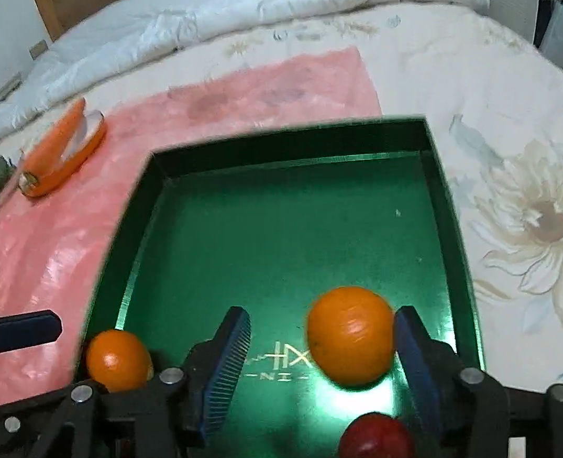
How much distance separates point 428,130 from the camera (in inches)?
7.41

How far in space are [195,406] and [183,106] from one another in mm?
367

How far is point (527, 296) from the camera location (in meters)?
0.14

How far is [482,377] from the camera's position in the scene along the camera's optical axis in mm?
66

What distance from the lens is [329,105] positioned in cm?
27.7

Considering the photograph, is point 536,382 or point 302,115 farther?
point 302,115

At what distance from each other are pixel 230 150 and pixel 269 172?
36mm

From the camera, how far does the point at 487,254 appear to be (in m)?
0.16

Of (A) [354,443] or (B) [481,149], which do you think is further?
(B) [481,149]

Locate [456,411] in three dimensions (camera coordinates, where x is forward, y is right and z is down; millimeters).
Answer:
(60, 41, 45)

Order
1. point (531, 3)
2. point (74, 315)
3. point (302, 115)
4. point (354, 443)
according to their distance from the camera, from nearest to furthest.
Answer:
1. point (354, 443)
2. point (74, 315)
3. point (302, 115)
4. point (531, 3)

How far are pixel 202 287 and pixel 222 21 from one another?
56.8 cm

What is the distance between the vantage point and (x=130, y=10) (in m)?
0.96

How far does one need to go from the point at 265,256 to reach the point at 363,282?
63 mm

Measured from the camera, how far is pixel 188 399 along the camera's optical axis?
7.3cm

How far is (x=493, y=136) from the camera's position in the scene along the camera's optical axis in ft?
0.73

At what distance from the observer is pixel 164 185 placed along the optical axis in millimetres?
265

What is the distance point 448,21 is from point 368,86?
0.30 metres

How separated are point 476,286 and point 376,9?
562 millimetres

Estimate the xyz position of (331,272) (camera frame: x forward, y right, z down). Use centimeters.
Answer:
(18.2, 2.8, 2.5)

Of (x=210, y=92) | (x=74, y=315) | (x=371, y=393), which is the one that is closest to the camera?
(x=371, y=393)

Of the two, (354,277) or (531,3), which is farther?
(531,3)

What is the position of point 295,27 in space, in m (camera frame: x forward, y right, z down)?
(0.490, 0.014, -0.355)
